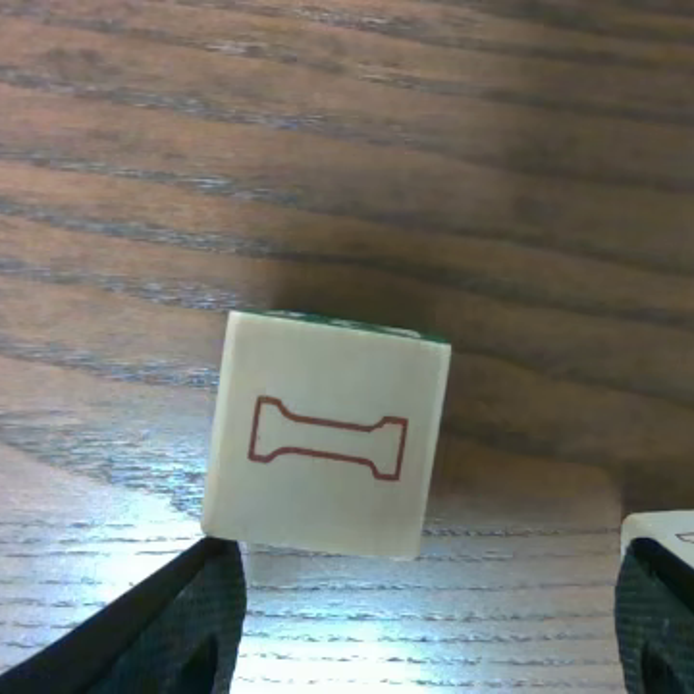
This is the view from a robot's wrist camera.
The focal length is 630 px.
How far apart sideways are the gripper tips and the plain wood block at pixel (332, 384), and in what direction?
1.1 centimetres to the left

